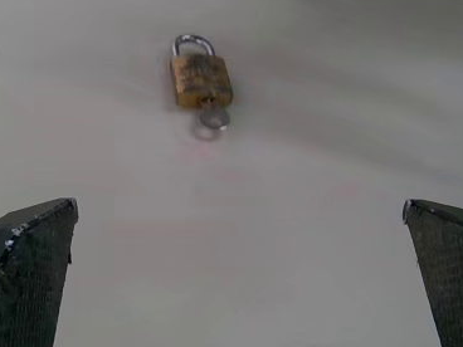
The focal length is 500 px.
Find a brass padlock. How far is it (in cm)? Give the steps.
Location: (199, 74)
Edges: (175, 86), (228, 78)
Span in pixels = √((228 − 175)² + (86 − 78)²) = 54 px
Physical span ≈ 2.2 cm
Distance from the camera = focal length × physical span / span in pixels = 500 × 2.2 / 54 = 20.4 cm
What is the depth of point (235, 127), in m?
0.192
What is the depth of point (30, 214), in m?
0.084
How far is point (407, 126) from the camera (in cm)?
20.4
